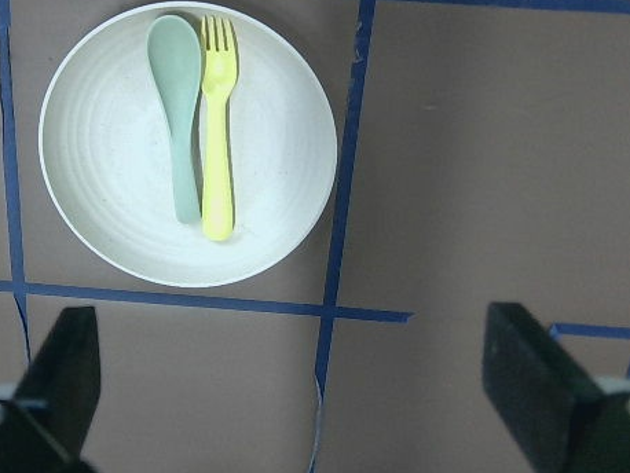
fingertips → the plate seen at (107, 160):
0.32 m
